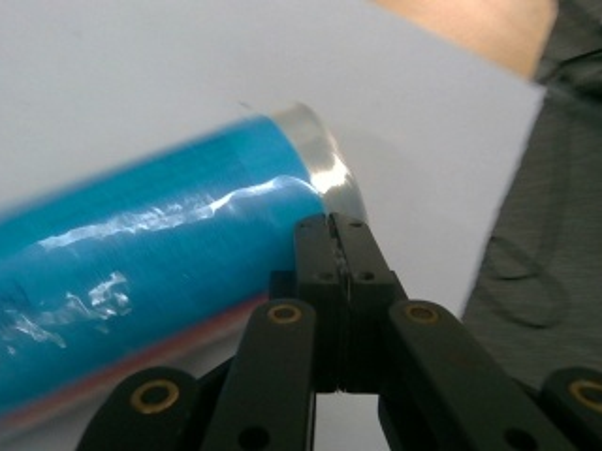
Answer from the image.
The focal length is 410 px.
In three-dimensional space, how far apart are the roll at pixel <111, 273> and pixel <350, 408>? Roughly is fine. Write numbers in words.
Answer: ten centimetres
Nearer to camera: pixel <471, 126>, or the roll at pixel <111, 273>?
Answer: the roll at pixel <111, 273>
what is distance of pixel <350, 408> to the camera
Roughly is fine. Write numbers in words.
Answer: fifteen centimetres
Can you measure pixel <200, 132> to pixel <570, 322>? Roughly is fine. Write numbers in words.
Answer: one hundred centimetres
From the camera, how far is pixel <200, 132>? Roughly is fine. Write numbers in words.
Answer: seventeen centimetres
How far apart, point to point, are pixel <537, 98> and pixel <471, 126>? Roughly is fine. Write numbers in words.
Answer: four centimetres
